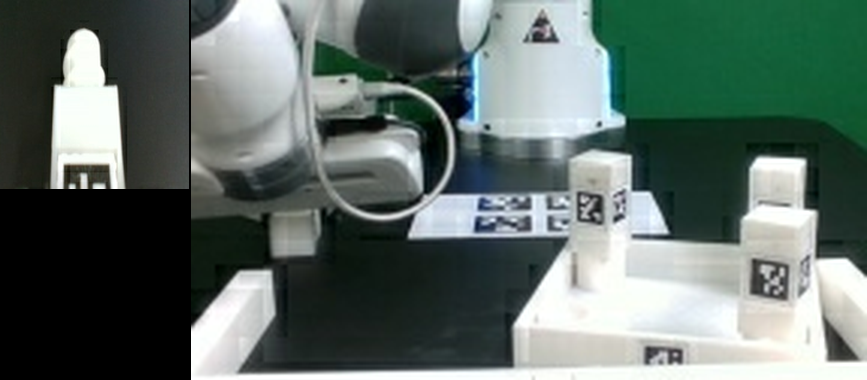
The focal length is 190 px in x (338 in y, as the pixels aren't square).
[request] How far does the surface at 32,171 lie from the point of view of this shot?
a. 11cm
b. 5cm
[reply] a.
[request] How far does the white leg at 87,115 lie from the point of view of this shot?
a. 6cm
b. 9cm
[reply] b.
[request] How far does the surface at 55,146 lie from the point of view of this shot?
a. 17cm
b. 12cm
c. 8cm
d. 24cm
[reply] c.
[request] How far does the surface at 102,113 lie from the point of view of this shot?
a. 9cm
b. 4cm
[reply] a.
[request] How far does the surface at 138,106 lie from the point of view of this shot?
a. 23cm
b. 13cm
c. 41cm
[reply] b.
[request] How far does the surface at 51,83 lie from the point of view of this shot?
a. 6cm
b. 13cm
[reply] b.
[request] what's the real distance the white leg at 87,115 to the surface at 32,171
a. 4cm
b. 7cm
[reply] a.
